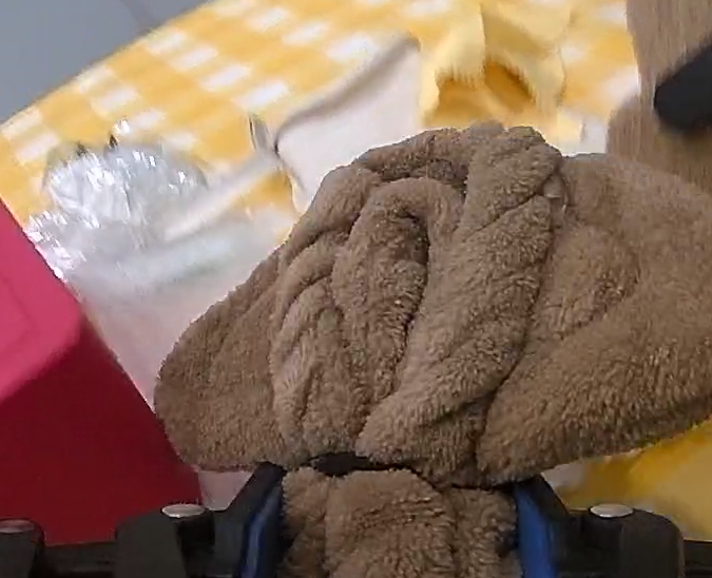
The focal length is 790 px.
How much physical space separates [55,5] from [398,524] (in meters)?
1.642

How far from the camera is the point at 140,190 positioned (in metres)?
0.307

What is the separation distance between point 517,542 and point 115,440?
0.088 metres

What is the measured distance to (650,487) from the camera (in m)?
0.216

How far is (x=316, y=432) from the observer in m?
0.123

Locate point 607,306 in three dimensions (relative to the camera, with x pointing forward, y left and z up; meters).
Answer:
(0.118, -0.039, -0.003)

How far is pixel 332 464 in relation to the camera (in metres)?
0.124

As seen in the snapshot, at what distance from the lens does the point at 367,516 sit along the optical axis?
11.2 cm

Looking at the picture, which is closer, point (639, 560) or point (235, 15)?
point (639, 560)

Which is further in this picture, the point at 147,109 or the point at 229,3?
the point at 229,3

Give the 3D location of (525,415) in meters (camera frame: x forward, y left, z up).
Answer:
(0.112, -0.024, -0.018)

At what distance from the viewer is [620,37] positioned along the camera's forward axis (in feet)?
1.333

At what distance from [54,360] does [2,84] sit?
157.8cm

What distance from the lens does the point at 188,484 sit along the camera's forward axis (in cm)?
17.6

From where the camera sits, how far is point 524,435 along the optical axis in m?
0.112

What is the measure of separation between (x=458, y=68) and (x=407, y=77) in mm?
32

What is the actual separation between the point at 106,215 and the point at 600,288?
229mm

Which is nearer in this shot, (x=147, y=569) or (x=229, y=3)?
(x=147, y=569)

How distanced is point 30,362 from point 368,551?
79 mm

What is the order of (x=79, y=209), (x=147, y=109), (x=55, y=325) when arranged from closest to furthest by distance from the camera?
(x=55, y=325) → (x=79, y=209) → (x=147, y=109)

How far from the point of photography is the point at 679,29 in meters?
0.188

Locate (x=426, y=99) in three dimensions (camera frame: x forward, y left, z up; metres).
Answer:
(0.358, -0.032, 0.087)

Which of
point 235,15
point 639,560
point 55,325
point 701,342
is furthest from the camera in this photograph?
point 235,15
